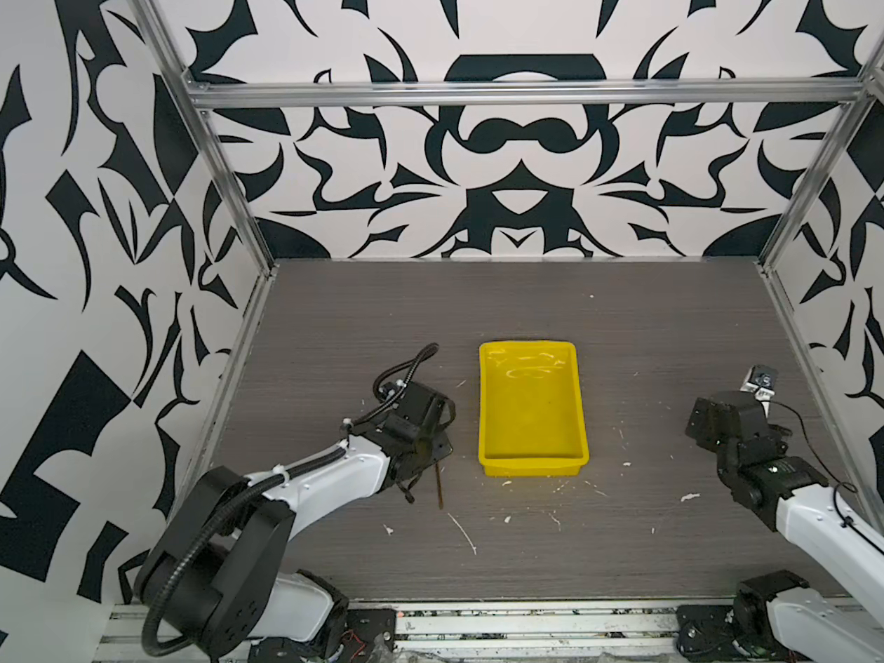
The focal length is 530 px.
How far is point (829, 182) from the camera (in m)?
1.071
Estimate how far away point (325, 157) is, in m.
1.077
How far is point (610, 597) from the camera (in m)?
0.787
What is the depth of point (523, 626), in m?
0.767
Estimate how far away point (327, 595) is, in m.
0.642
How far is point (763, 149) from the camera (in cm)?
106.7
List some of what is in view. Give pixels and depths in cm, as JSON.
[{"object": "yellow plastic bin", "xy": [532, 419], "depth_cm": 97.1}]
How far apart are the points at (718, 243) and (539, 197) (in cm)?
44.7
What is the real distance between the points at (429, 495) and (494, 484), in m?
0.112
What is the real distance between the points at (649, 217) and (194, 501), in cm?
102.6
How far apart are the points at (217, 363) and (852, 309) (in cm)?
124.6
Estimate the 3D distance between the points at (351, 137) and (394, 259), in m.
0.330
